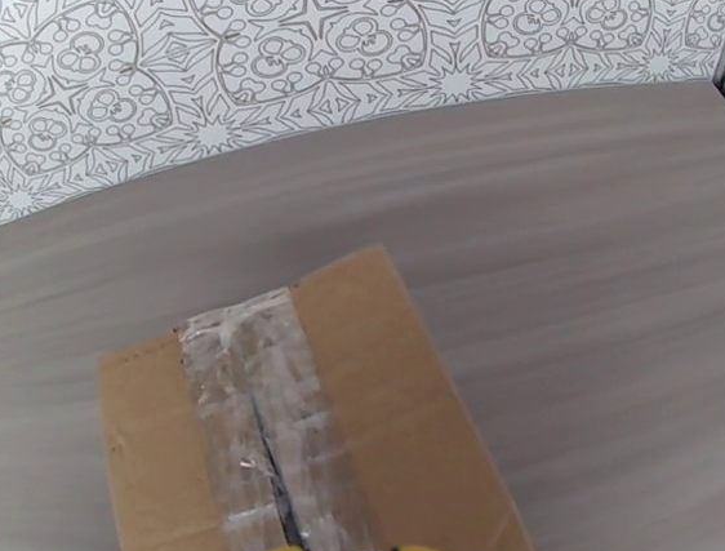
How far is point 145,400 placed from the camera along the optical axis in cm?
19.2

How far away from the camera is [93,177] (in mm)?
518

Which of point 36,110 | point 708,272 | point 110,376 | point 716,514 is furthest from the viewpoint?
point 36,110

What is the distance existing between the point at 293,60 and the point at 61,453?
386 mm

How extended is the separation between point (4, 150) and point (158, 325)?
276 mm

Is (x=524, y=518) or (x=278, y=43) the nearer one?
(x=524, y=518)

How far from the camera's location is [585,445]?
315 mm

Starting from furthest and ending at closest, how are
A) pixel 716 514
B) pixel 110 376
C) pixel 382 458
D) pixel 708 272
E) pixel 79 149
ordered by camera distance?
pixel 79 149, pixel 708 272, pixel 716 514, pixel 110 376, pixel 382 458

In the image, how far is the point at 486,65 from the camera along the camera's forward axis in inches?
19.25

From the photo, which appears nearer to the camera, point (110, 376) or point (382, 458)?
point (382, 458)

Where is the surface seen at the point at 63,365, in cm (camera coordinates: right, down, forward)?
(-25.1, 7.3, 39.9)

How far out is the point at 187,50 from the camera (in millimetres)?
427

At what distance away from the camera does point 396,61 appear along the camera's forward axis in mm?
474

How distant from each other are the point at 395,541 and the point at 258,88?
0.426m

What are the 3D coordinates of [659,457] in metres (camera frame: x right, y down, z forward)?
(0.197, 0.117, 0.301)

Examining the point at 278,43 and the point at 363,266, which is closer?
the point at 363,266

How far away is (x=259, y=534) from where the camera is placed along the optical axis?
158 millimetres

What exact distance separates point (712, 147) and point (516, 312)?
0.288 m

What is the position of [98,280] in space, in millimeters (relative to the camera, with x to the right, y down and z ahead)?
(-234, 3, 440)

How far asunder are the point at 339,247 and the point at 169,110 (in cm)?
22.0

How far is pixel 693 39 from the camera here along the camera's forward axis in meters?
0.467

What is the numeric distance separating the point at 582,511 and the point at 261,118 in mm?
436

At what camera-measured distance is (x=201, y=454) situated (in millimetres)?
177
